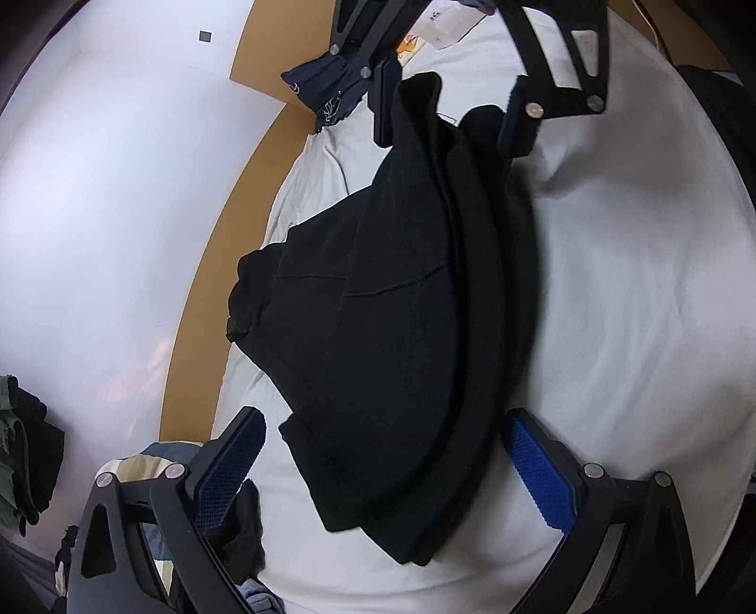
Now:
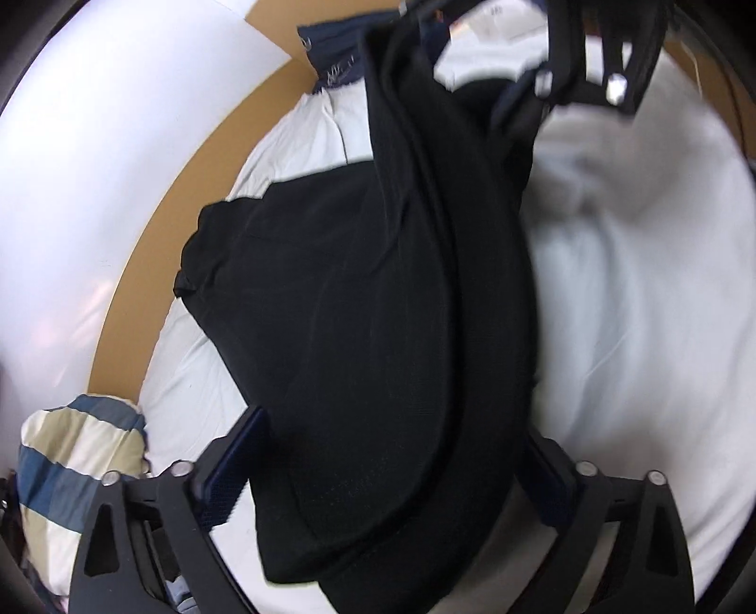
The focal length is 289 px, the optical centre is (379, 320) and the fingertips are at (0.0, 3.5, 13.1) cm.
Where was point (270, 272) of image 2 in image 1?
[301, 303]
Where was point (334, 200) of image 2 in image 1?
[342, 230]
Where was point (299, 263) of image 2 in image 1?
[320, 290]
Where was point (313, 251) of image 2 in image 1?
[328, 277]
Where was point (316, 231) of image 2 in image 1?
[329, 260]
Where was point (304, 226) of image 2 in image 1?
[320, 259]
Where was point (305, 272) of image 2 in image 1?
[325, 296]
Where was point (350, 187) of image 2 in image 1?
[353, 216]
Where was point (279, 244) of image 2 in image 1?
[304, 278]
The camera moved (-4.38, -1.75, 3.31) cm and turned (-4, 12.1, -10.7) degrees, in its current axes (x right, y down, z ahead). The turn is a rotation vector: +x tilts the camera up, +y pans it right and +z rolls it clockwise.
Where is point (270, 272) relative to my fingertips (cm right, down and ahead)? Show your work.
Match in image 1: (301, 303)
Lens distortion: too large to triangulate
Depth ≈ 26.3 cm
Right of the camera ≈ -10.5 cm
Down from the camera ≈ -4.7 cm
From the fingertips = (right, down, depth) - fingertips = (-10.5, -4.7, 26.3) - (0.0, 3.5, 13.1) = (-10.5, -8.2, 13.2) cm
Would the fingertips close on that exact spot? no
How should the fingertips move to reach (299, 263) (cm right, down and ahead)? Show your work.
Match in image 1: (320, 290)
Lens distortion: small
Corrected for the turn = (320, 290) rotated by (4, -12.1, 10.7) degrees = (261, 249)
Disparity in x = 261 - 299 = -38 px
Pixels from centre = 261 - 379 = -118 px
Depth = (focal length * move right - pixels from centre * move ahead) / disparity = (289 * (-4.38) - (-118) * 3.31) / (-38) = (-1265.82 - (-390.58)) / (-38) = -875.24 / (-38) = 23.0 cm
Right of the camera ≈ -6.7 cm
Down from the camera ≈ -4.8 cm
From the fingertips = (right, down, depth) - fingertips = (-6.7, -4.8, 23.0) - (0.0, 3.5, 13.1) = (-6.7, -8.3, 9.9) cm
Would the fingertips close on that exact spot? no
